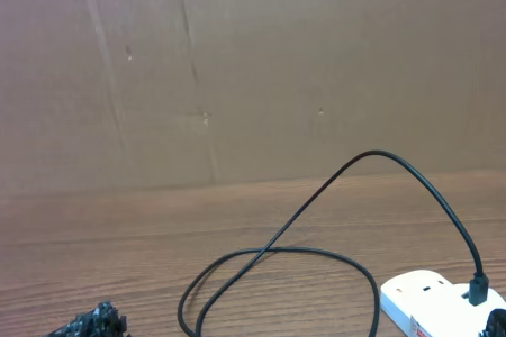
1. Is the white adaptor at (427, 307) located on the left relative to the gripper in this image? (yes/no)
No.
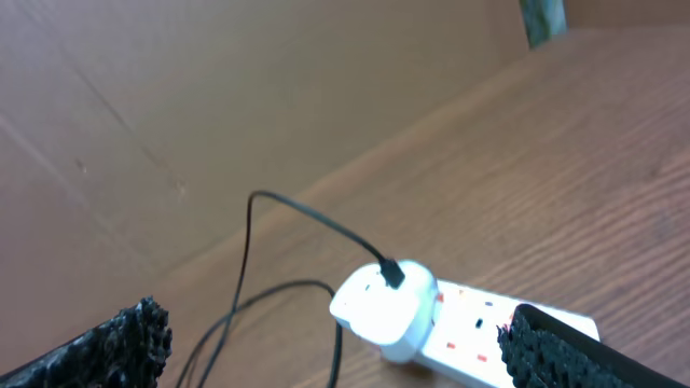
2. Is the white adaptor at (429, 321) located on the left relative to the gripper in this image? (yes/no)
No.
